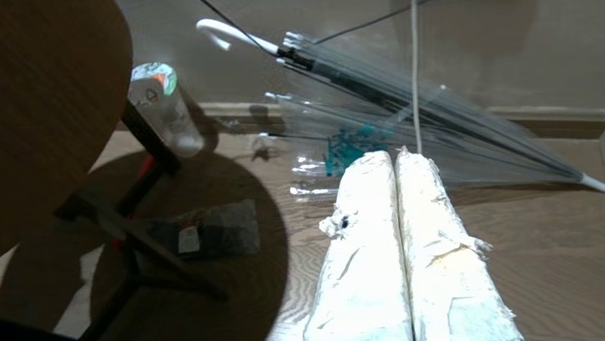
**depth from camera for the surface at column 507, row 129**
70.9 cm

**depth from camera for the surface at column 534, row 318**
67.7 cm

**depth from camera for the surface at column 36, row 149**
34.0 cm

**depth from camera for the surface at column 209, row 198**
87.6 cm

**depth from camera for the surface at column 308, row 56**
65.2 cm

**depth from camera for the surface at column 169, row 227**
84.9 cm

